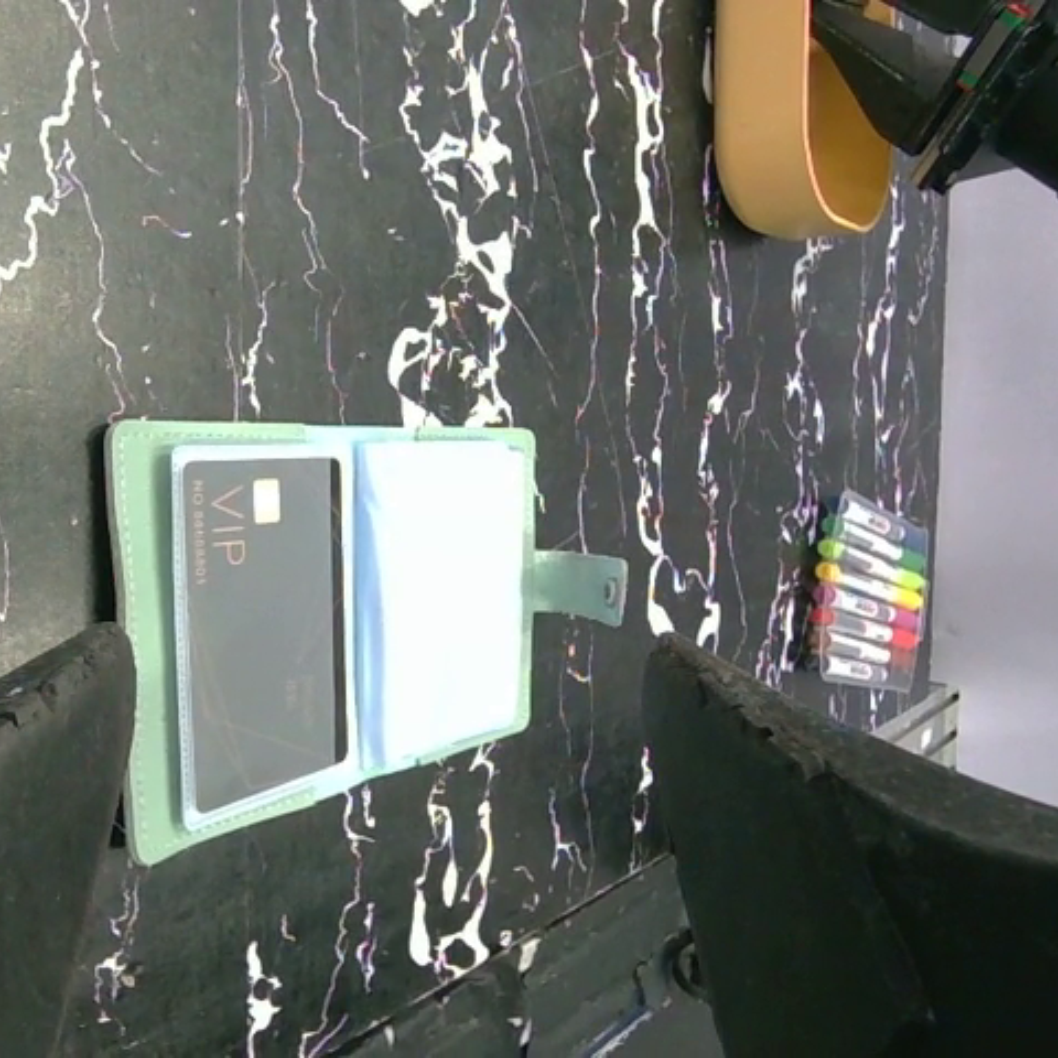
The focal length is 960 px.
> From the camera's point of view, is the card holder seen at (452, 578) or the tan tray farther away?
the tan tray
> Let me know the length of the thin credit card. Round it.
3 inches
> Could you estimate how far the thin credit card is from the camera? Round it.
10 inches
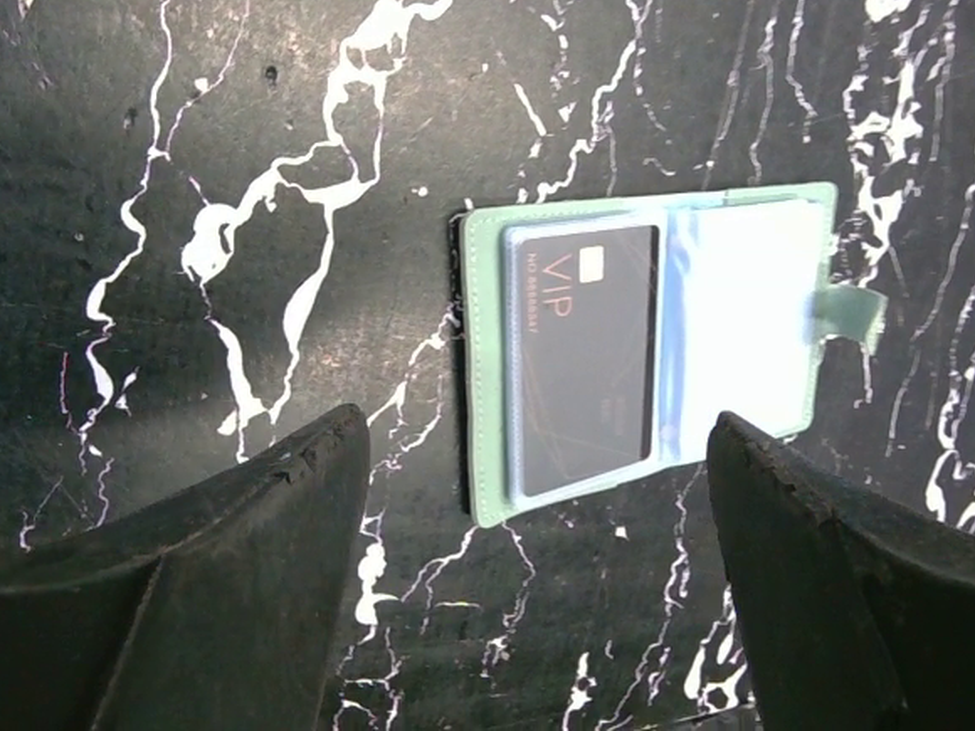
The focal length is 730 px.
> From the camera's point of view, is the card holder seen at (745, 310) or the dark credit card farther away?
the card holder
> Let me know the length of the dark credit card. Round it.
3 inches
